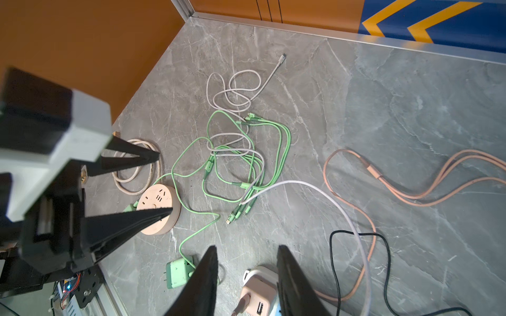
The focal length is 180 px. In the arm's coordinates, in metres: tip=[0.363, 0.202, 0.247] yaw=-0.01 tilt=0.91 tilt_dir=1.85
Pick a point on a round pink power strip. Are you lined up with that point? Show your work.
Round pink power strip: pixel (159, 196)
Where the gripper would land if lowered straight down: (295, 241)
Offset right in the image ≈ -0.283 m
Offset up in the image ≈ 0.078 m
Image right, in the arm's axes = (cos(yaw), sin(yaw)) = (cos(-0.01), sin(-0.01)) = (1.000, -0.010)
Image up, in the arm's axes = (-sin(yaw), cos(yaw)) = (0.010, 1.000)
Move = offset right × image right + offset up × image up = -0.283 × (1.000, -0.010) + 0.078 × (0.010, 1.000) = (-0.282, 0.081) m
Goal = tip + move = (0.363, 0.202) + (-0.282, 0.081) = (0.081, 0.283) m
Length of the move = √((-0.282)² + 0.081²) = 0.293 m
Lined up (within 0.02 m)? 0.293 ≥ 0.02, so no
